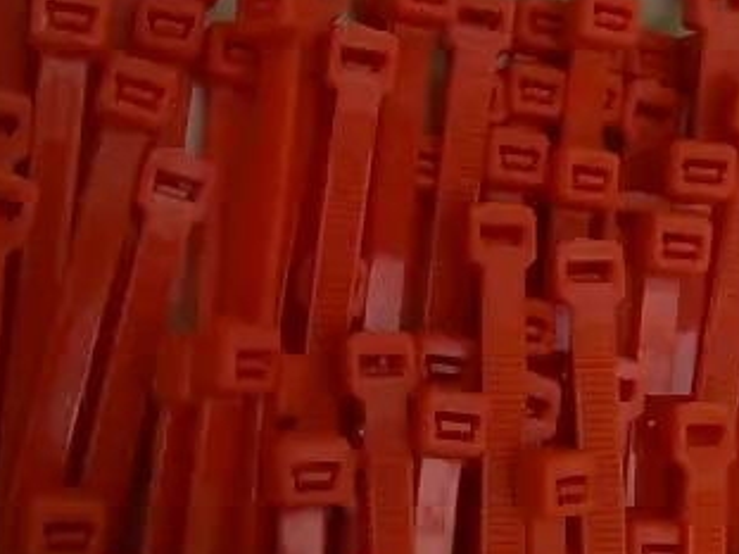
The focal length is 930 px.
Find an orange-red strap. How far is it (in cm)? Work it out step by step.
Location: (177, 181)
Edge pixels: (104, 500), (183, 153)
Apparent size = sqrt((183 - 104)**2 + (500 - 153)**2) = 356 px
Actual size ~ 4.3 cm
Distance from the camera = focal length * actual size / apparent size = 930 * 4.3 / 356 = 11.2 cm
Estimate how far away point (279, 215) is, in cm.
11.7
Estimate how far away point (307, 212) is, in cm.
12.0
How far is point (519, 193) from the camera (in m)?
0.129
